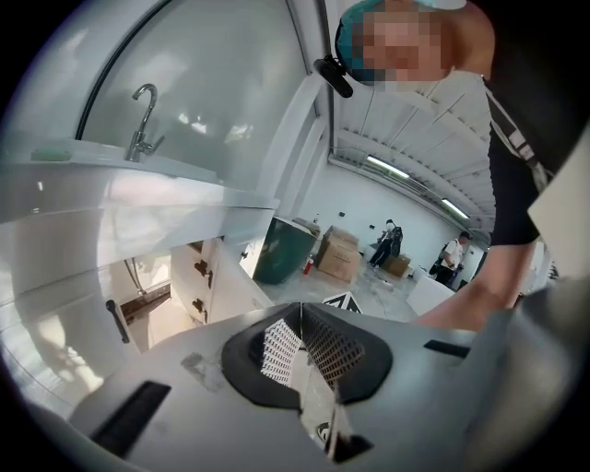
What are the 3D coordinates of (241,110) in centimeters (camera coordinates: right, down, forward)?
(-41.1, -93.5, 79.4)

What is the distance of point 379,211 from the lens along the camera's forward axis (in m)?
4.16

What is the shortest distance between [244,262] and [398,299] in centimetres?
262.7

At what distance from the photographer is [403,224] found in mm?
4021

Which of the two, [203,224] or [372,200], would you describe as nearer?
[203,224]

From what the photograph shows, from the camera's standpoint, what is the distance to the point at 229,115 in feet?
2.38

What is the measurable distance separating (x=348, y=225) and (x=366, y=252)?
3.421 feet

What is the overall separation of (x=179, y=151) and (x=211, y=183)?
66.6cm

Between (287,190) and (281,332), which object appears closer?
(281,332)

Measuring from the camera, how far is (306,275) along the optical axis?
171.9cm

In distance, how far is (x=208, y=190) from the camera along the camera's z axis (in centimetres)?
23.5

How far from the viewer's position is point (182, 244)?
23.9cm

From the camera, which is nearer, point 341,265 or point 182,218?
point 182,218

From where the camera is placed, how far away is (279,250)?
1.03 metres

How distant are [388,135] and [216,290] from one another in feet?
12.24

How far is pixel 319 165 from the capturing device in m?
3.37

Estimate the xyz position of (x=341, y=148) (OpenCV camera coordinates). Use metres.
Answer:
(1.373, -2.663, 3.798)
